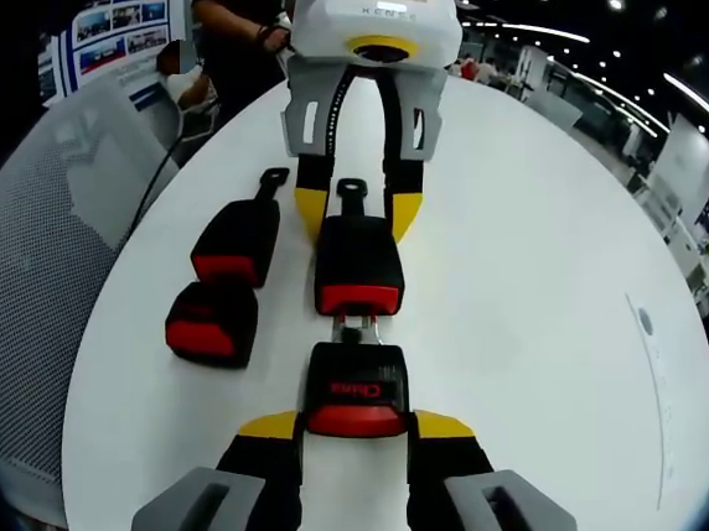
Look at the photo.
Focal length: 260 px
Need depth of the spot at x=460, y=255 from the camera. 20.9 centimetres
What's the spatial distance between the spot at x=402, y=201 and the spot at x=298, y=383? 13.5 centimetres
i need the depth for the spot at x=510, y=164 35.9 centimetres
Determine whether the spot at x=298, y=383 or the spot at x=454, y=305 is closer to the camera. the spot at x=298, y=383
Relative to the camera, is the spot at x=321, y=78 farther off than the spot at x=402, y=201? no
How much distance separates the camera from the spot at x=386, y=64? 12.3 centimetres
